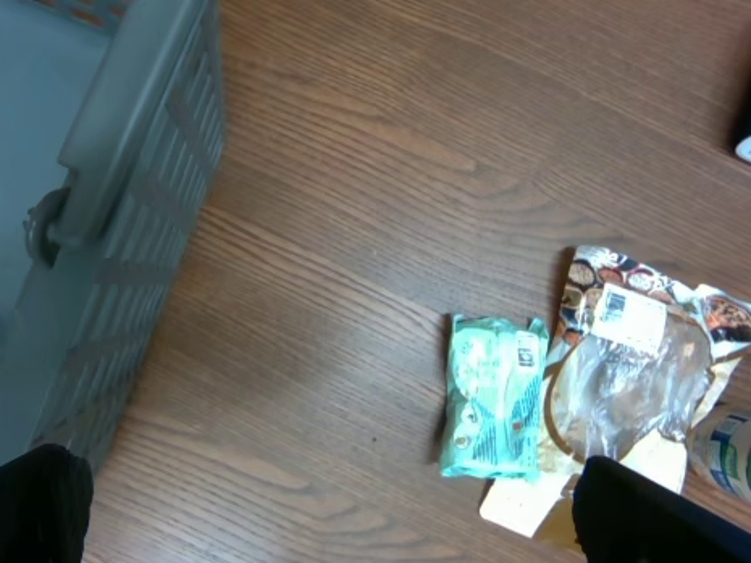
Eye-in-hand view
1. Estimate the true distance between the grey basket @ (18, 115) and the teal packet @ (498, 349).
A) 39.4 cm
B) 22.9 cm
A) 39.4 cm
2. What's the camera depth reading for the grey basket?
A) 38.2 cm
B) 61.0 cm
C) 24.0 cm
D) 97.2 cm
A) 38.2 cm
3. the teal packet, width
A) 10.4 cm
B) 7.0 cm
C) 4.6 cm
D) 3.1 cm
B) 7.0 cm
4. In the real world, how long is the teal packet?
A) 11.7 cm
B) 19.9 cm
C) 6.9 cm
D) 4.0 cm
A) 11.7 cm
